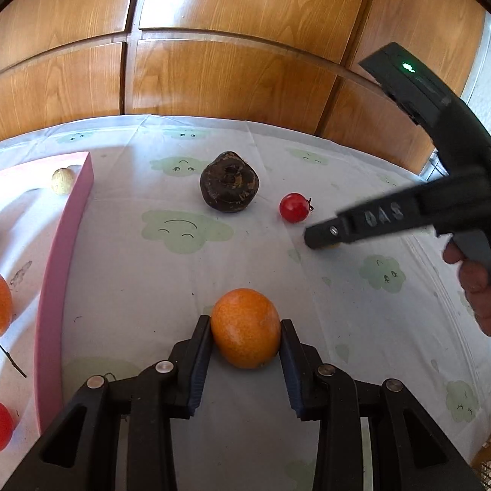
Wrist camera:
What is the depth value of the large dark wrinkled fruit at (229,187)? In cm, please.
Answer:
17.4 centimetres.
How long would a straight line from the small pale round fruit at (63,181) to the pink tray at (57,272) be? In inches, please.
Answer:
3.8 inches.
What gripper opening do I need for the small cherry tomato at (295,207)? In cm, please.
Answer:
2.6 centimetres.
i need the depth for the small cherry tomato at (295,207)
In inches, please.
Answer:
7.3 inches.
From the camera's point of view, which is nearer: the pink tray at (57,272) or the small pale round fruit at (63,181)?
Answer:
The pink tray.
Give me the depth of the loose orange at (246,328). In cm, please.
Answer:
9.8 centimetres.
